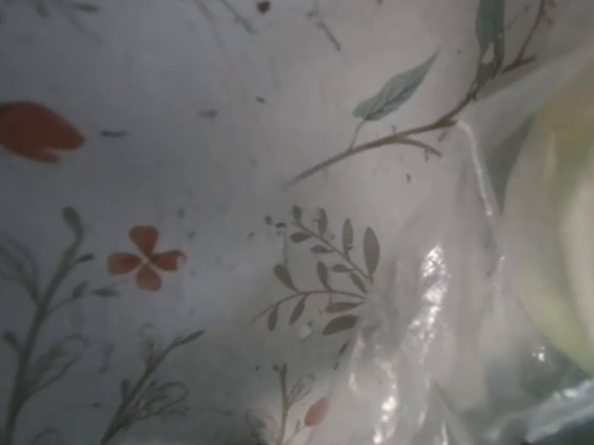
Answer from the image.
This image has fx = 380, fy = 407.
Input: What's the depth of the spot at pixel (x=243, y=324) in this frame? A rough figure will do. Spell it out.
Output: four inches
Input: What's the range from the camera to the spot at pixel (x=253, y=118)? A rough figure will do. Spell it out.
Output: three inches
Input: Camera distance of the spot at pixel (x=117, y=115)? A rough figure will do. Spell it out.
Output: three inches
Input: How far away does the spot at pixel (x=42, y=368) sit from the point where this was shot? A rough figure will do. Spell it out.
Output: three inches
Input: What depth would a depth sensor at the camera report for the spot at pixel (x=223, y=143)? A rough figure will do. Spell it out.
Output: three inches
